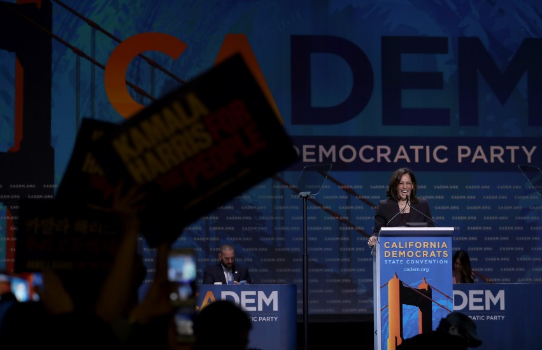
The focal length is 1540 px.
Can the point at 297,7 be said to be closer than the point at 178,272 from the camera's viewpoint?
No

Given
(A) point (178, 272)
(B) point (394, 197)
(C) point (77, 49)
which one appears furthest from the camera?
(C) point (77, 49)

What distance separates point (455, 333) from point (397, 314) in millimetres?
3065

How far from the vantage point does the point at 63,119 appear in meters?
16.9

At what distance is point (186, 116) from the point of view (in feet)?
9.64

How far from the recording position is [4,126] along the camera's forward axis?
16.7 metres

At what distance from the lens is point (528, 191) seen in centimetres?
1738

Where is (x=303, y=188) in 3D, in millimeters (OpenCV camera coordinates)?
(278, 112, 13218)

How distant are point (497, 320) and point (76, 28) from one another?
267 inches

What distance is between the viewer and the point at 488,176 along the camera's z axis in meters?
17.5

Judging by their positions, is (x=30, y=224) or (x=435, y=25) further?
(x=435, y=25)

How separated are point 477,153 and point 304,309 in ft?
18.4

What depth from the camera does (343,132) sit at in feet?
56.9

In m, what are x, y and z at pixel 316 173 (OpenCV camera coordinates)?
(0.42, -0.01, 14.10)

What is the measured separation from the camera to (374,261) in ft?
35.9

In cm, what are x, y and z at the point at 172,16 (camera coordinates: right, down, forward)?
(-110, -176, 1720)

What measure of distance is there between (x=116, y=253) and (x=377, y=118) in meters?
14.4

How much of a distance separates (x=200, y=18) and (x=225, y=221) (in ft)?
7.53

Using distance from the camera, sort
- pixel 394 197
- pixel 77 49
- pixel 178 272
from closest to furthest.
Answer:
1. pixel 178 272
2. pixel 394 197
3. pixel 77 49

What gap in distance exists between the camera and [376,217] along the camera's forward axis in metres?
11.6

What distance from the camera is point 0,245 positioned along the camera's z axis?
16.5m

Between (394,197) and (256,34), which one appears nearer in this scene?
(394,197)

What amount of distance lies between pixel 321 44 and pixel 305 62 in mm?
276
